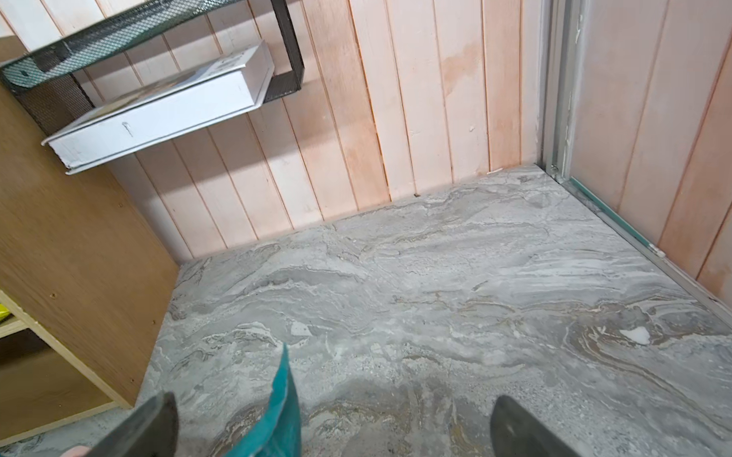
Query: How much is the distance from the point at [196, 278] to the point at [51, 451]? Use cm. Roughly is fine.
Result: 28
Query: Find which of the point at [196, 278] and the point at [51, 451] lies farther from the camera.
Result: point at [196, 278]
Query: Range to the point at [137, 6]? Use cm. Roughly is fine.
Result: 34
